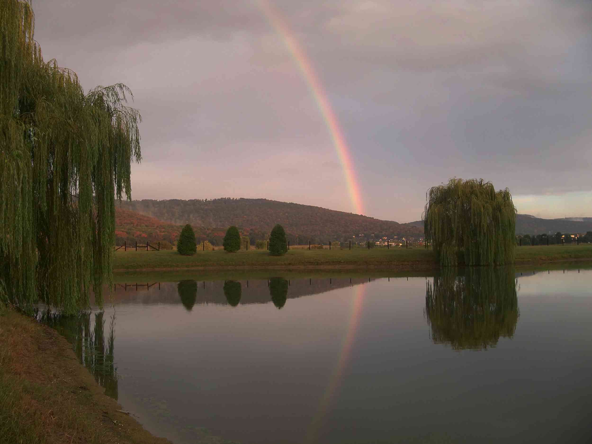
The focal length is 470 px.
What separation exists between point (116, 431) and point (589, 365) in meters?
7.93

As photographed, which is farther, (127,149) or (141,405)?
(127,149)

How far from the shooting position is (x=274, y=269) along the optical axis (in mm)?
33094

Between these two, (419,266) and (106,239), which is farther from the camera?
(419,266)

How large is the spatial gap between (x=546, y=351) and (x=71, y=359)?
9.11 m

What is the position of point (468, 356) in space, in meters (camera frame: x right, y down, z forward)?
(3.34, 2.61, 9.05)

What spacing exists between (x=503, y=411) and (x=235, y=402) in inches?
146

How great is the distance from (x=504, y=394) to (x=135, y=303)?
44.3 ft

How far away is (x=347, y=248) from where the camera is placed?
152 feet

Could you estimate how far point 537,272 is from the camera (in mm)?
27484

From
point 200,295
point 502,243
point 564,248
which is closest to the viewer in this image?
point 200,295

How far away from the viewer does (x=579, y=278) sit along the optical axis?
23328 millimetres

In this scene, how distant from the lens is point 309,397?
693 cm

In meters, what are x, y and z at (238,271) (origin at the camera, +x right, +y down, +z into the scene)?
(-3.88, 3.36, 31.52)

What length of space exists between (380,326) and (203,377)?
5.55 metres

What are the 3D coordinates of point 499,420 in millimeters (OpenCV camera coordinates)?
(2627, 2561, 6016)

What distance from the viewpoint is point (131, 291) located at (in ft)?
68.6

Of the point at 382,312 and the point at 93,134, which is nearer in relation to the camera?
the point at 93,134

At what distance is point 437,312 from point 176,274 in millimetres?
20054

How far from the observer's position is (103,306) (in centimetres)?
1411

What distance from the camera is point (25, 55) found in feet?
34.3

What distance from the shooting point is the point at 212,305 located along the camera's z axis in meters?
16.4

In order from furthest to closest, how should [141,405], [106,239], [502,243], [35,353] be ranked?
[502,243] > [106,239] > [35,353] > [141,405]
